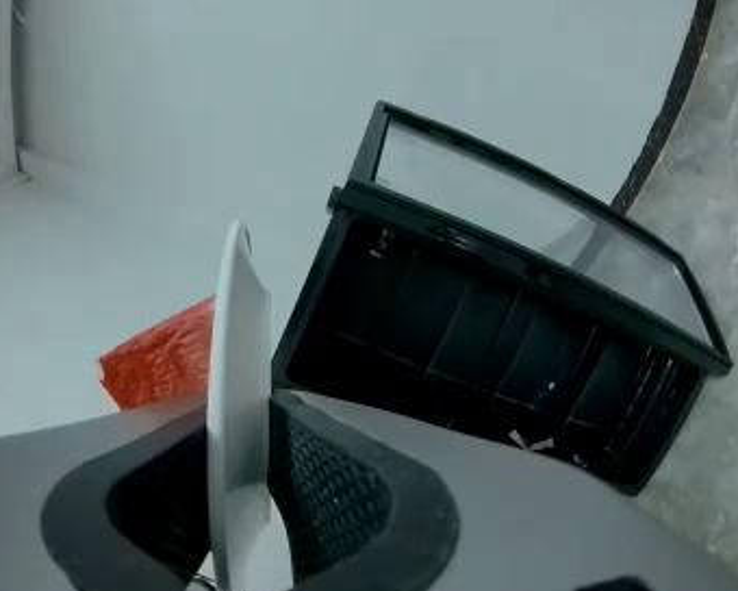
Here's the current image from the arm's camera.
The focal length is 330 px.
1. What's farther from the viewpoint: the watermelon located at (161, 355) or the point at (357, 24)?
That would be the point at (357, 24).
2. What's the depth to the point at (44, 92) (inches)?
It's about 34.2 in away.
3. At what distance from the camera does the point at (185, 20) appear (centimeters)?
Approximately 79.5 cm.
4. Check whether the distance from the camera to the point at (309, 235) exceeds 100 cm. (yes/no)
Yes
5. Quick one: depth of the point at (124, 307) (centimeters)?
The camera is 95.2 cm from the point at (124, 307).
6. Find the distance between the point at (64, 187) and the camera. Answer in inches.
Around 44.8 in.
